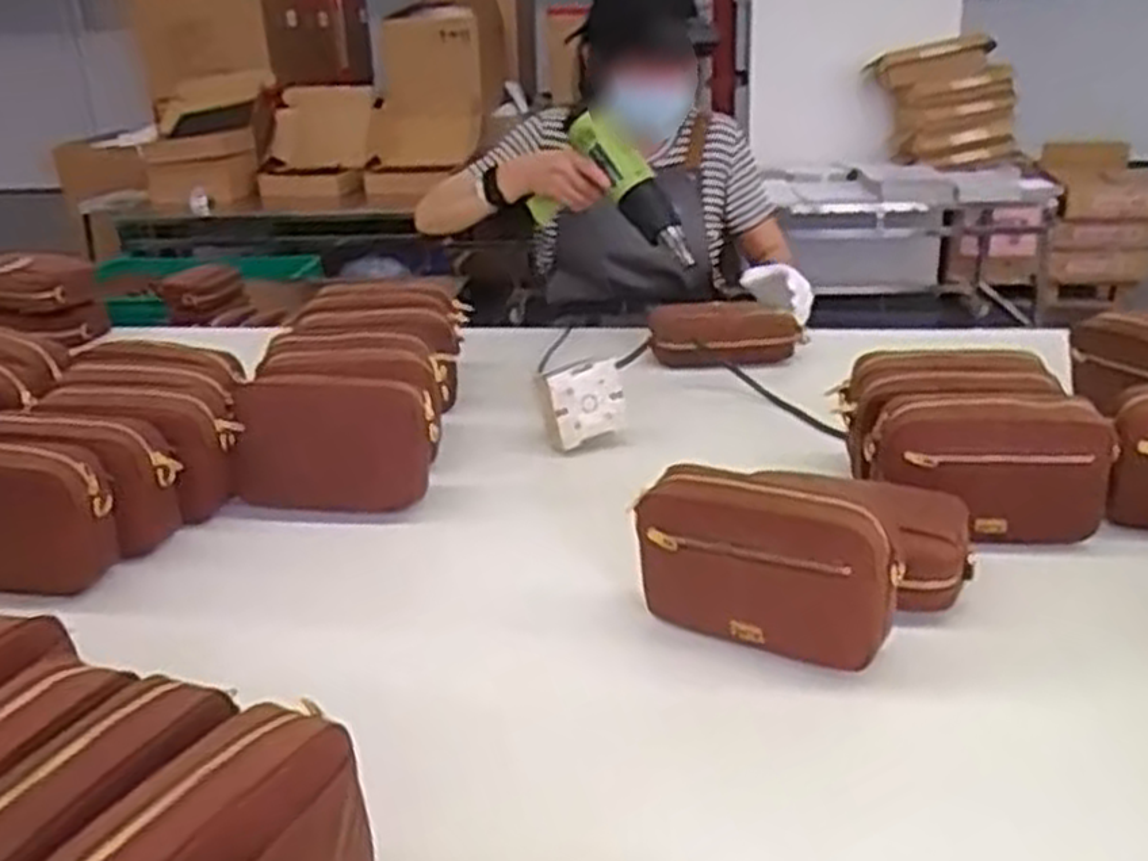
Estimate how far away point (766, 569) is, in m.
0.764
